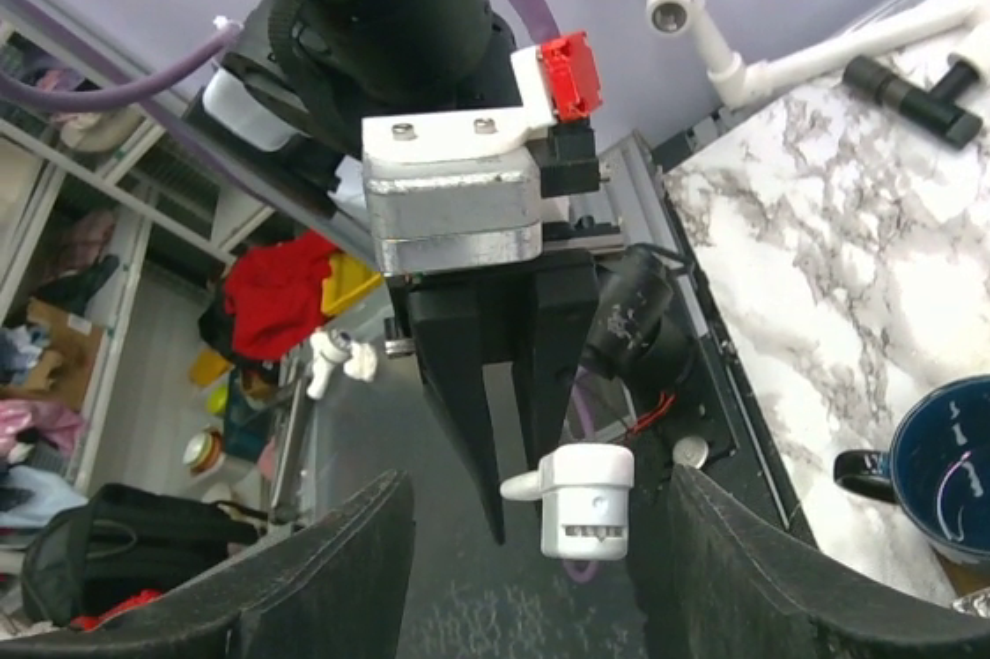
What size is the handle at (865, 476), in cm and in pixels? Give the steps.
Physical size ~ 2.8 cm
Edges: (834, 476), (890, 476)
Size in the image = 890 - 834 = 56 px
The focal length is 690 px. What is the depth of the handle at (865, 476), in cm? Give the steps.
Depth = focal length * physical size / size in the image = 690 * 2.8 / 56 = 34.5 cm
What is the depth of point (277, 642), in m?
0.077
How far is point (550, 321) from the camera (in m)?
0.229
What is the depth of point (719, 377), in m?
0.557
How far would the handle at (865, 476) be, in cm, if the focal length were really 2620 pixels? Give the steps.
Depth = focal length * physical size / size in the image = 2620 * 2.8 / 56 = 131.0 cm
